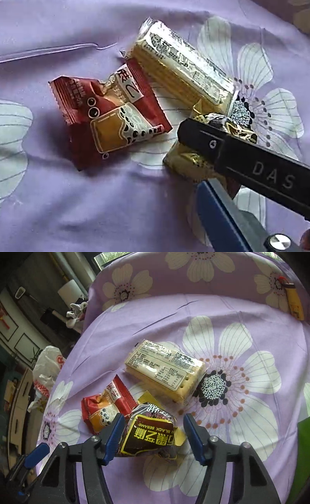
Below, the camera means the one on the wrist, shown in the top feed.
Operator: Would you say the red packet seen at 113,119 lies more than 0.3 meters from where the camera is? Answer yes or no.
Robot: no
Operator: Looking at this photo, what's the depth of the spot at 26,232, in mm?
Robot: 144 millimeters
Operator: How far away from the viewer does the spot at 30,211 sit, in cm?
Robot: 15 centimeters
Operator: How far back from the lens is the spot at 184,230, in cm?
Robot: 20 centimeters
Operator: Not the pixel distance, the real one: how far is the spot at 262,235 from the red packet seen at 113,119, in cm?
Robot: 13 centimeters
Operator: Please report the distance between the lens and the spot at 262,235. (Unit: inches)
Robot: 3 inches
